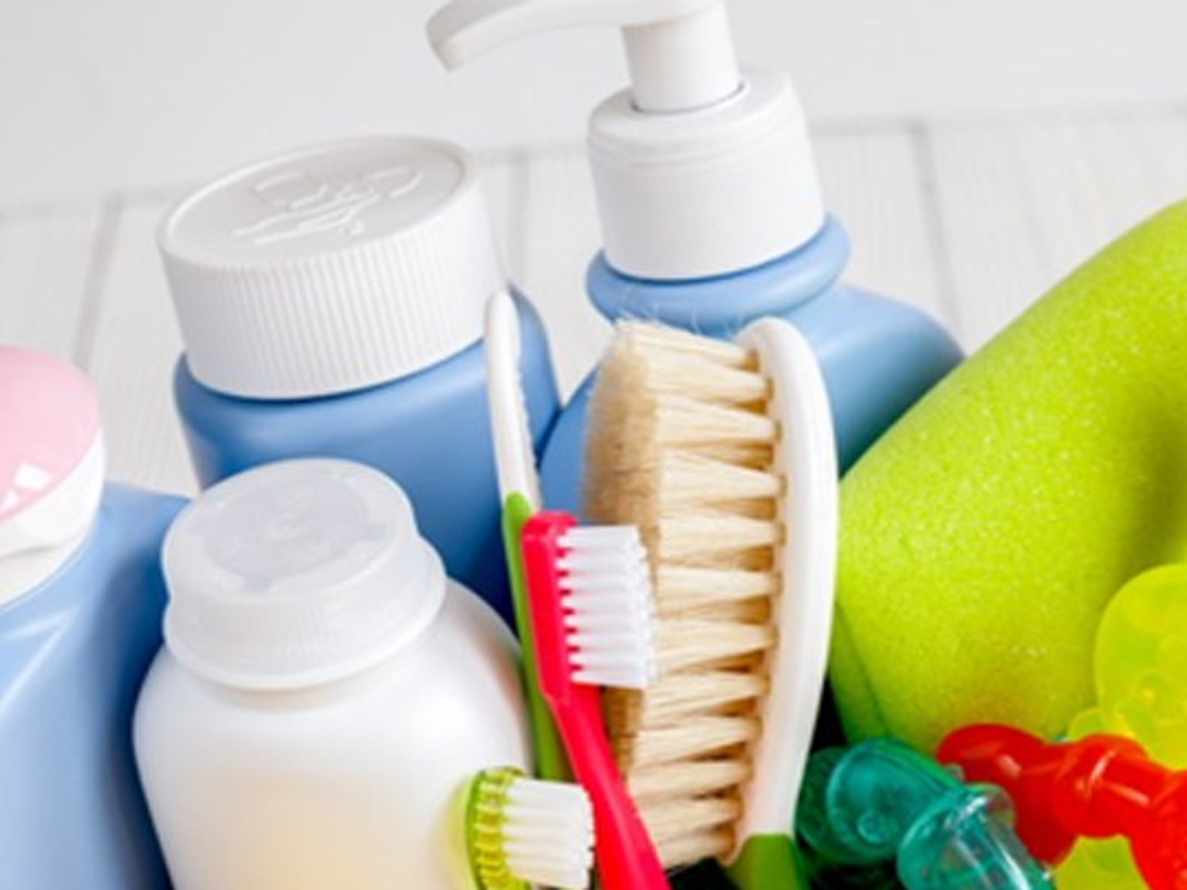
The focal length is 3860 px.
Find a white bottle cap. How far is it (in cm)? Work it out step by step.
Location: (333, 269)
Opposite edges: (179, 309), (487, 225)
Apparent size = √((487 - 179)² + (309 - 225)²) = 319 px
Actual size ≈ 5.6 cm
Distance = focal length × actual size / apparent size = 3860 × 5.6 / 319 = 67.8 cm
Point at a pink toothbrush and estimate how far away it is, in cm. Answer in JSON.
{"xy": [626, 860], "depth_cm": 63.7}
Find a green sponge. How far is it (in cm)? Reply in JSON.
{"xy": [1064, 472], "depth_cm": 70.0}
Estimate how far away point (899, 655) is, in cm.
68.4
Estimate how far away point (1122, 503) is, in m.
0.71
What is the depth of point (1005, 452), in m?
0.69
